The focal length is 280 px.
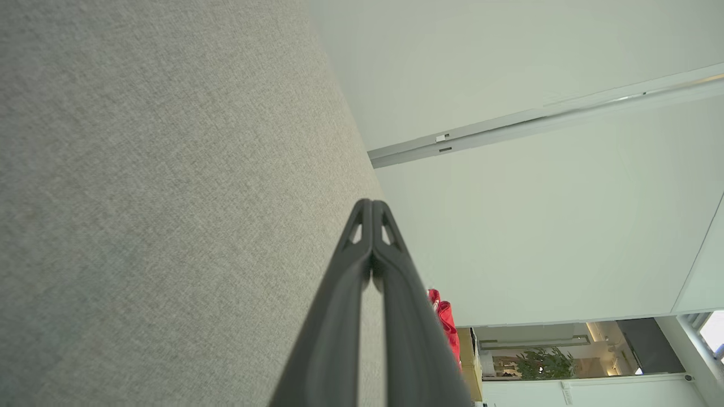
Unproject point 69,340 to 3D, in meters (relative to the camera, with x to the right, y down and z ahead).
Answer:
(-0.104, 0.052, 0.093)

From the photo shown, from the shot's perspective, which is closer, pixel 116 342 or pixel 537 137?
pixel 116 342

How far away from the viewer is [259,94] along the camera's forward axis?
0.661ft

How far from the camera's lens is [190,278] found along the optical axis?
136 millimetres

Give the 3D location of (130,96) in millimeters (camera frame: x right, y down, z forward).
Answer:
(-103, -45, 120)

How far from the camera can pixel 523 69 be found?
19.16 inches

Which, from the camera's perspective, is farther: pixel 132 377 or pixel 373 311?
pixel 373 311

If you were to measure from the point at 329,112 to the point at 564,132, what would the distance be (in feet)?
1.67

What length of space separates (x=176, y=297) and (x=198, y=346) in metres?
0.03

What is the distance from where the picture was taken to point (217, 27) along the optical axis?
0.17m

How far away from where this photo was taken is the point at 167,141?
0.13 metres

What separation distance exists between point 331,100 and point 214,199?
0.691ft

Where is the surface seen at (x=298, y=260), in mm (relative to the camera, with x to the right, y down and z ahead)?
(-47, 49, 211)

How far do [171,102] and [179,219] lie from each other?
5.9cm

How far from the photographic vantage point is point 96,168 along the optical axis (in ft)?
0.35

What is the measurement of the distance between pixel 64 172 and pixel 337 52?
528 millimetres

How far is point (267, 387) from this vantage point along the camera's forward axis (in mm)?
167

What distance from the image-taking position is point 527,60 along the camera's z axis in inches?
18.72

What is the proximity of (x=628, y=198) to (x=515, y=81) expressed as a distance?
40.6 centimetres

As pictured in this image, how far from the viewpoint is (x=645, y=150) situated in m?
0.53

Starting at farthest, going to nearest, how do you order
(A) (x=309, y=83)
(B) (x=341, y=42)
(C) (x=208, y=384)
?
(B) (x=341, y=42), (A) (x=309, y=83), (C) (x=208, y=384)

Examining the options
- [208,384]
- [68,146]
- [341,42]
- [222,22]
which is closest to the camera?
[68,146]
